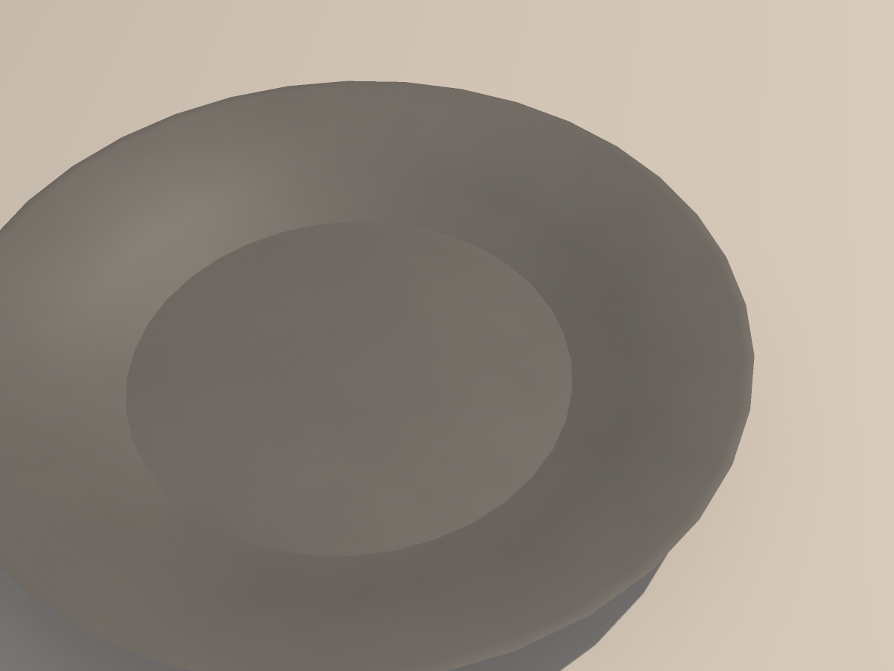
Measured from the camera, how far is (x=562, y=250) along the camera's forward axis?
40.1 cm

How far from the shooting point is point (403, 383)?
1.217ft

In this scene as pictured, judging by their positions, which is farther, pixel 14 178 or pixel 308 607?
pixel 14 178

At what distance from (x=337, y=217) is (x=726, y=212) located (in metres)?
0.125

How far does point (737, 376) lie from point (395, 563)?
10.1 centimetres

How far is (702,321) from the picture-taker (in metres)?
0.365

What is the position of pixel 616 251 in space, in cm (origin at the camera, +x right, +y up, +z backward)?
(5.0, 2.5, -39.3)

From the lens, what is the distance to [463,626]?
30.0 centimetres

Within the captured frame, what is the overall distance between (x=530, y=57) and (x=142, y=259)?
0.169 metres

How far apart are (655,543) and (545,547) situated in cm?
2.8

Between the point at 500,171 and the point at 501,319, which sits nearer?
the point at 501,319

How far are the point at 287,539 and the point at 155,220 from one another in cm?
12.3

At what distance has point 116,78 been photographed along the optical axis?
0.478 meters

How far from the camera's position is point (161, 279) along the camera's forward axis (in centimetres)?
39.7

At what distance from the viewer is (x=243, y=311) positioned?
0.391 metres

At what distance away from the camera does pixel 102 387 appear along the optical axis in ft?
1.206

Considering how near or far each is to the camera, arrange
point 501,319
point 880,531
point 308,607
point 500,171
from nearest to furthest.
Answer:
point 308,607, point 880,531, point 501,319, point 500,171

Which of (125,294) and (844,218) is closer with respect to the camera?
(125,294)

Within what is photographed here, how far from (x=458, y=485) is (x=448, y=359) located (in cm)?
4.5

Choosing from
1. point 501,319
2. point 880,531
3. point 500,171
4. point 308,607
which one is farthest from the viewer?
point 500,171

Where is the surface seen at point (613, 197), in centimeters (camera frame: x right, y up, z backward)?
(5.1, 4.2, -40.2)

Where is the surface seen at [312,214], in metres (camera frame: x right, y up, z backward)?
(-0.042, 0.038, -0.418)

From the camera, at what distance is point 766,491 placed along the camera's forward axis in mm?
349
